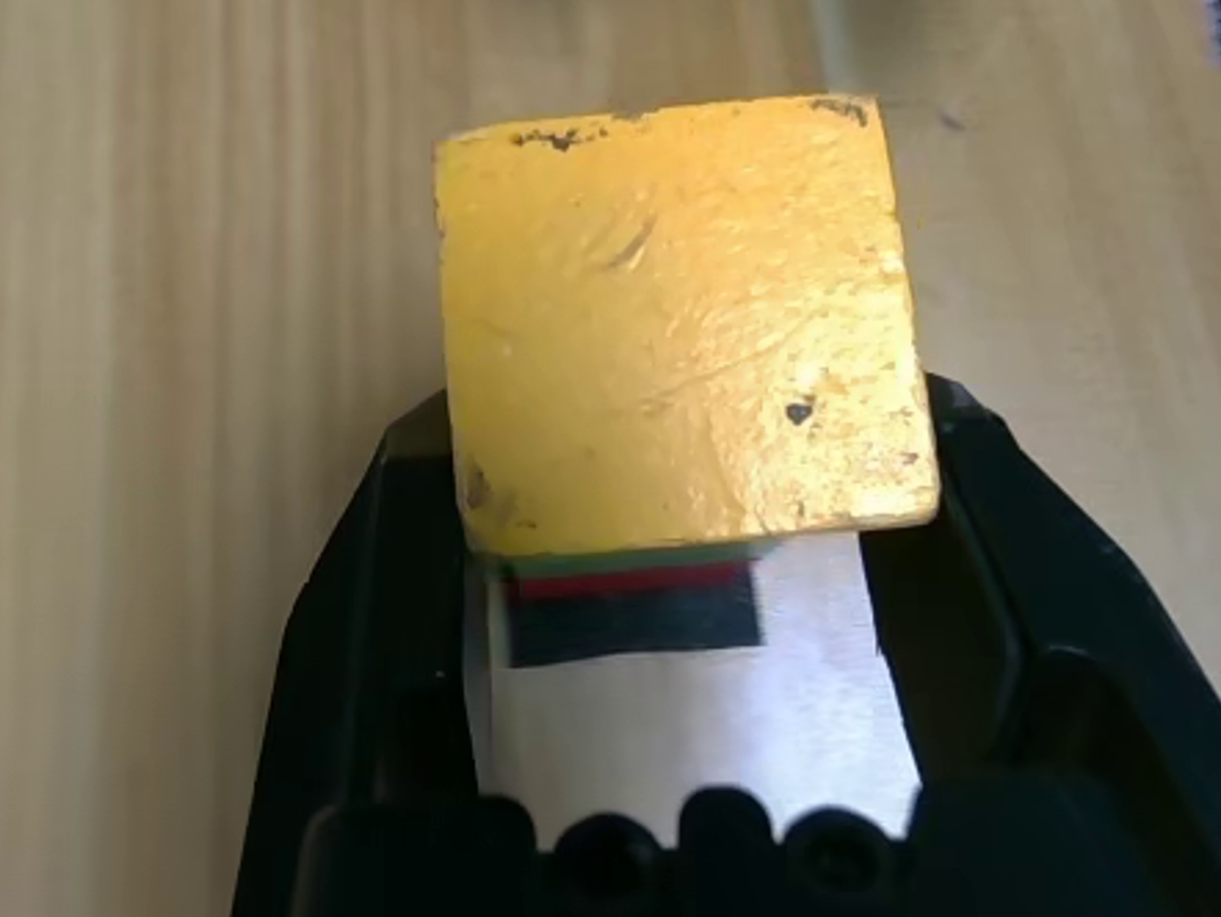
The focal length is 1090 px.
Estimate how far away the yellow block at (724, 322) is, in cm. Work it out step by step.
Physical size ≈ 4.2 cm
Opposite edges: (446, 349), (911, 304)
Size in pixels = √((911 − 446)² + (349 − 304)²) = 467 px
Depth = focal length × physical size / size in pixels = 1090 × 4.2 / 467 = 9.8 cm
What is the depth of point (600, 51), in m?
0.252
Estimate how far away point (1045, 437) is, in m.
0.221
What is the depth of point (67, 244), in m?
0.243
